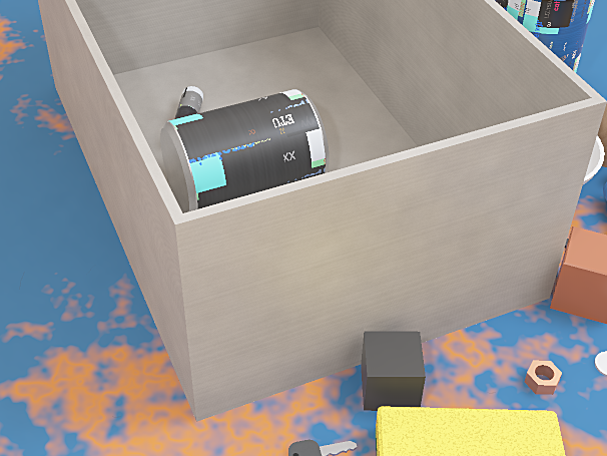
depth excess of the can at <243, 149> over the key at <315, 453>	0.103m
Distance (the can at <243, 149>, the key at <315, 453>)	0.222m
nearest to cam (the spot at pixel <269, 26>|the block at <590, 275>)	The block at <590, 275>
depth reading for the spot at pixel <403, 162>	0.508m
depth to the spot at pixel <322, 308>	0.563m
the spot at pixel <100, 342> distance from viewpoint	0.630m
